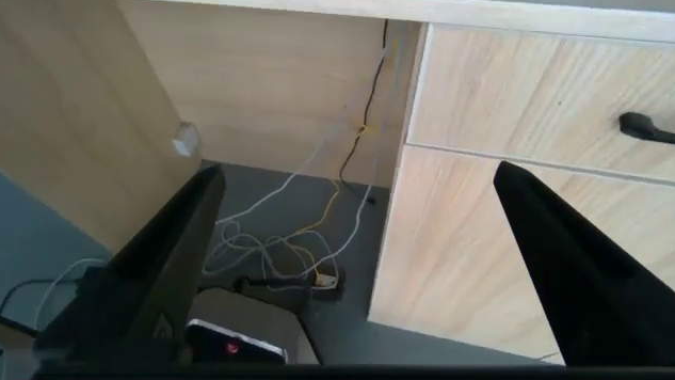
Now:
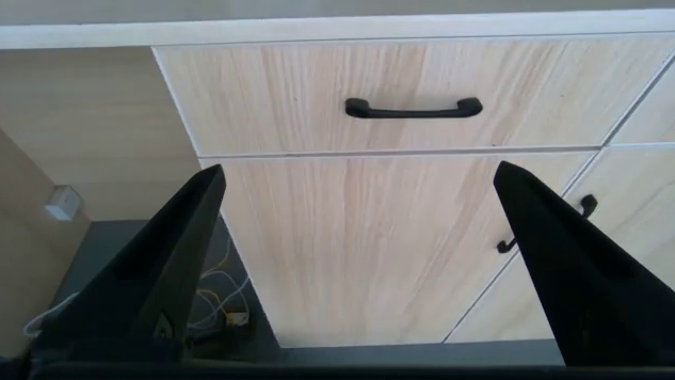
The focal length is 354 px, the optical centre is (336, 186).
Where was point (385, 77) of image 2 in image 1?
out of view
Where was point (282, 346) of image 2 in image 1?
[369, 319]
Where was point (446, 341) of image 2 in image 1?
[543, 359]
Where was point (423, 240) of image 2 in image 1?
hidden
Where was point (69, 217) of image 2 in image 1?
[188, 152]
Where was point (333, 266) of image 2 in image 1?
[474, 268]
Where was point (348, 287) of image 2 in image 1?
[475, 289]
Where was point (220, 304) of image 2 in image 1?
[314, 264]
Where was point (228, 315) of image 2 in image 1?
[319, 276]
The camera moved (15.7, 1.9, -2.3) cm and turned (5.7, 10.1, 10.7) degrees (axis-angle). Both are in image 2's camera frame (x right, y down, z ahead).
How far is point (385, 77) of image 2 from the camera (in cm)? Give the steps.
In image 1: out of view, so can't triangulate
Depth by eye: about 32.9 cm
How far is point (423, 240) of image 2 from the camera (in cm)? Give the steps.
In image 1: hidden, so can't triangulate
Depth by eye: about 58.9 cm
